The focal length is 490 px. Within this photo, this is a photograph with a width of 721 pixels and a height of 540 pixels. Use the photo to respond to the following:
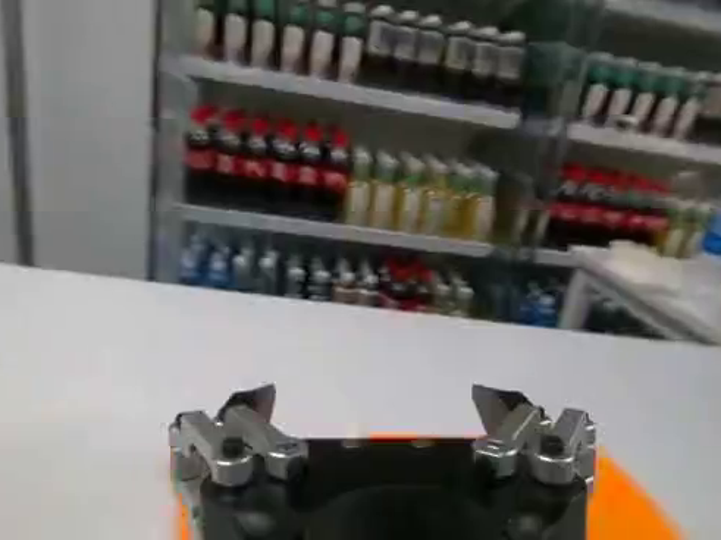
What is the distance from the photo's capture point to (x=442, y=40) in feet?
4.159

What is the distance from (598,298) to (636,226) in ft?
0.788

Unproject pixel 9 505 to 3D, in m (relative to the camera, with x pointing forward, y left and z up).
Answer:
(0.272, 0.204, -0.137)

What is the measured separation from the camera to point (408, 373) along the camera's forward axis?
1.627ft

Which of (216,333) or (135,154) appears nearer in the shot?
(216,333)

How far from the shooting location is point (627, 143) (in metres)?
1.401

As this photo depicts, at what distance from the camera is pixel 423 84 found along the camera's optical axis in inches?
51.55

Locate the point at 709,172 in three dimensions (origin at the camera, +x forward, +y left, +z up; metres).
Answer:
(1.753, -1.247, 0.348)

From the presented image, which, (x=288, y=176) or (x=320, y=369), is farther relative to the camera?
(x=288, y=176)

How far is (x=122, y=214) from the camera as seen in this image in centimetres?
180.8

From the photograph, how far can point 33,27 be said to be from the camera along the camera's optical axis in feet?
5.274

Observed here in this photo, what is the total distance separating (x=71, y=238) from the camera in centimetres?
181.8

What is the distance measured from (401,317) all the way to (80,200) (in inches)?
63.96

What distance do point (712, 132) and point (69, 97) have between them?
210.0 centimetres

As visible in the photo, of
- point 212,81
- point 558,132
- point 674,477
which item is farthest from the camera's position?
point 212,81

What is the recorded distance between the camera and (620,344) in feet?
2.172

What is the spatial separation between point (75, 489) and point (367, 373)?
0.267 metres

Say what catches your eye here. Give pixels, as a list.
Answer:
- orange T-shirt (633,506)
